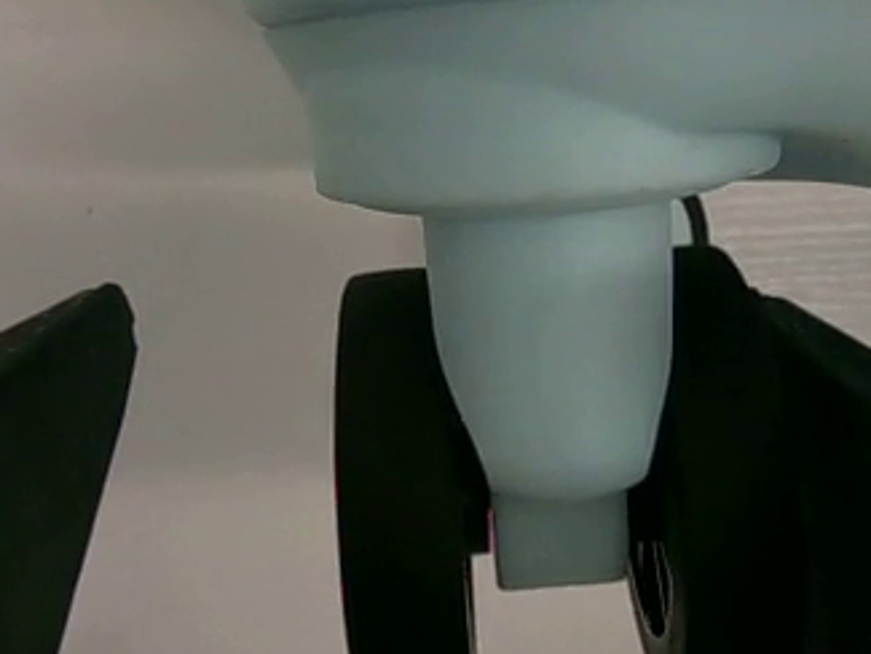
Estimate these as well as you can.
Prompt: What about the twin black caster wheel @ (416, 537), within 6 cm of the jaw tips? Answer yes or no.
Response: yes

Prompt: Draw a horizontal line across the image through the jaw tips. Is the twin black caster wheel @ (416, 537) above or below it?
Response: below

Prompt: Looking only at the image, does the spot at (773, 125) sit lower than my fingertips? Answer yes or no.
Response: no

